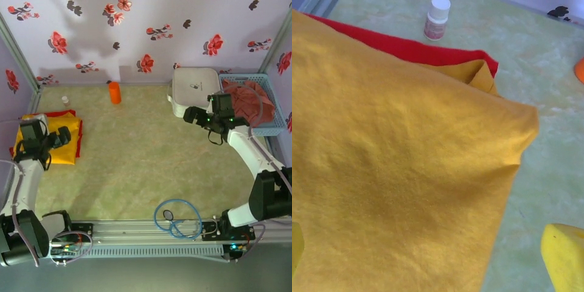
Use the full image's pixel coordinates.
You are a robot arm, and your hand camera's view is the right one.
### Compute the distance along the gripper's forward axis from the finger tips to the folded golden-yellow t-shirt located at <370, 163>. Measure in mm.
about 70 mm

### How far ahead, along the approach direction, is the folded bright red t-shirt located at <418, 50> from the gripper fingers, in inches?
about 6.7 in

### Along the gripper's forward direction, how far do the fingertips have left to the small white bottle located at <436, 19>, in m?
about 0.285 m

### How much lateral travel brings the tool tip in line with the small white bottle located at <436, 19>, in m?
right: 0.017 m

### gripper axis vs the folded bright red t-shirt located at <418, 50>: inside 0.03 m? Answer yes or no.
no

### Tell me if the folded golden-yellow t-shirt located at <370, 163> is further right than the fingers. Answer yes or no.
no

